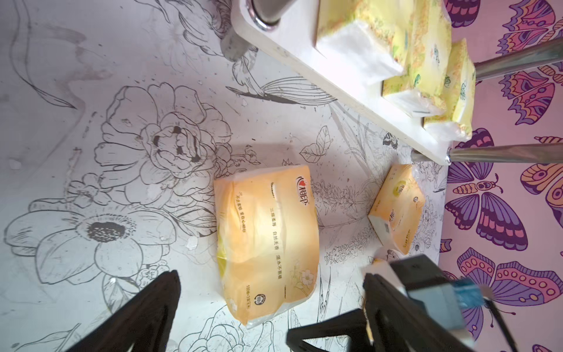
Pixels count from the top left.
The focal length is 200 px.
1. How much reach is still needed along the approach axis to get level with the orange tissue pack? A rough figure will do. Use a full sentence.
The axial distance from the jaws to the orange tissue pack is 7 centimetres.
